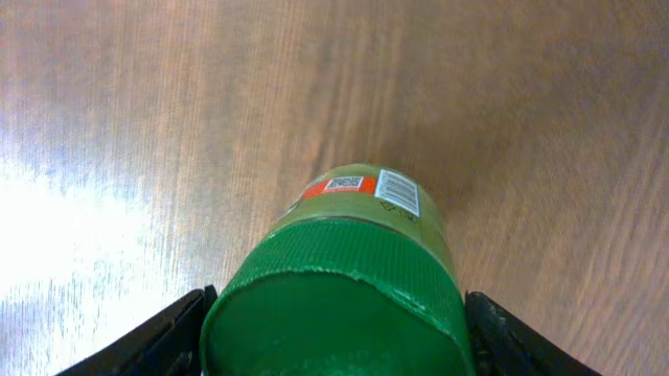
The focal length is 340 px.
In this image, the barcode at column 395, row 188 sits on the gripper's right.
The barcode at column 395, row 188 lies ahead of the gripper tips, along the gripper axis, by 1.4 in.
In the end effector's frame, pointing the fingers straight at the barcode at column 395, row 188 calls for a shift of 0.9 in right and 0.9 in up.
